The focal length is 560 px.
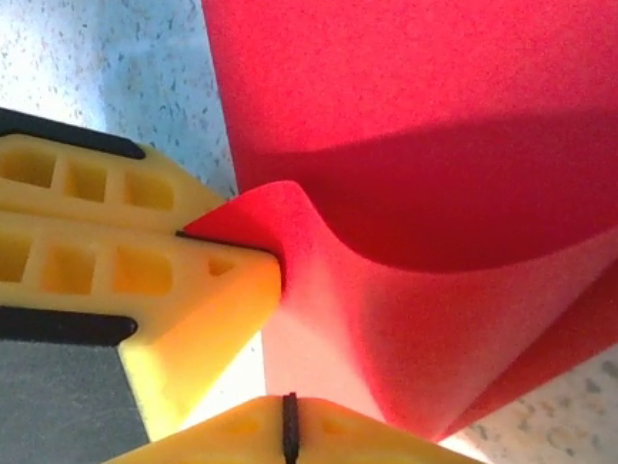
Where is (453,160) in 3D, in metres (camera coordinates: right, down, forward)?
(0.021, -0.010, 0.081)

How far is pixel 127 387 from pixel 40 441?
0.022 meters

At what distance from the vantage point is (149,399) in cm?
9.5

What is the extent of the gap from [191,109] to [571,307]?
9.3 centimetres

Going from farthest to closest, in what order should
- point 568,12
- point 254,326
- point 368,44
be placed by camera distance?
point 254,326
point 368,44
point 568,12

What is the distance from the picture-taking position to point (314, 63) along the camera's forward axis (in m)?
0.095

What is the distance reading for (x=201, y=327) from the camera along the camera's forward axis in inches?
3.79

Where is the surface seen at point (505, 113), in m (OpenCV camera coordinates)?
(0.026, -0.015, 0.074)

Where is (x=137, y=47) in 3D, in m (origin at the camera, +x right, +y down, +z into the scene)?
(-0.045, -0.048, 0.143)

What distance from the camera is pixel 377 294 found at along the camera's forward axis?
9.6cm

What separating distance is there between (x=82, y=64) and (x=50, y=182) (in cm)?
8.0

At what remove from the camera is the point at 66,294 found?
0.085 meters

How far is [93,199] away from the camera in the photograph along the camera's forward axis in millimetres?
111

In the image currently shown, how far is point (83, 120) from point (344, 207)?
0.122m

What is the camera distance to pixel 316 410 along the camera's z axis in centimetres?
8.3

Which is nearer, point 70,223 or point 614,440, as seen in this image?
point 614,440

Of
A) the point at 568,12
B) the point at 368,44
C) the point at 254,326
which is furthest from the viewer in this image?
the point at 254,326

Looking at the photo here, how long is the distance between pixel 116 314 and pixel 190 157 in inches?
2.34

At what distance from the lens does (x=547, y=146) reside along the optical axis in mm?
71

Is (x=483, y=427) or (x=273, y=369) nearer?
(x=483, y=427)

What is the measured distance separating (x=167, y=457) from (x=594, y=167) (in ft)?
0.205

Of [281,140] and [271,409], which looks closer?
[271,409]

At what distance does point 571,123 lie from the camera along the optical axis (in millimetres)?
68
